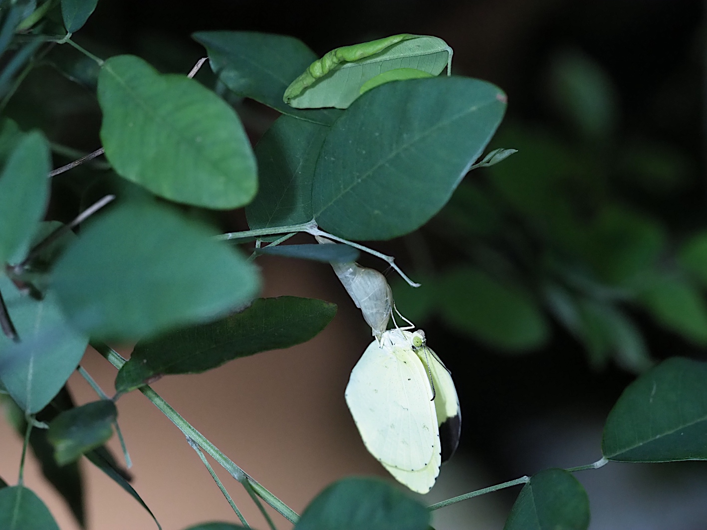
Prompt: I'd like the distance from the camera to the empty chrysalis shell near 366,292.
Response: I'd say 4.8 in.

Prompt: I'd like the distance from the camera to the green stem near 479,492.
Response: I'd say 4.7 in.

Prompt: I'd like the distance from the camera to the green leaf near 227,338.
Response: I'd say 4.4 in.

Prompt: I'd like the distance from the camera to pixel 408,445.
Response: I'd say 4.8 in.

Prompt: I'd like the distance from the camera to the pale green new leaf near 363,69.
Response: I'd say 4.4 in.

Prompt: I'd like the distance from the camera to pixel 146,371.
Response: I'd say 4.3 in.

